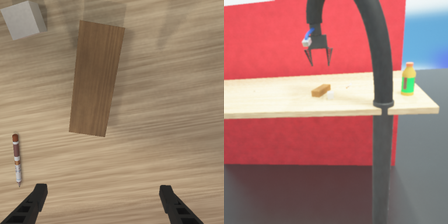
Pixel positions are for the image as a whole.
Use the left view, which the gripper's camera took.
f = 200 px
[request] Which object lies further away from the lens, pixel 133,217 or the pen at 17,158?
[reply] pixel 133,217
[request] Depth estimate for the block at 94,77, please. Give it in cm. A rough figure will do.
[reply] 22 cm
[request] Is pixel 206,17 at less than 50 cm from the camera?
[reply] yep
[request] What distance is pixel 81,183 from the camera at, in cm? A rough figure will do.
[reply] 33 cm
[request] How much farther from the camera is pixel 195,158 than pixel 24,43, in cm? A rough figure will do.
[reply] 7 cm
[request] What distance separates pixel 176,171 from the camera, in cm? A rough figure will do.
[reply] 32 cm
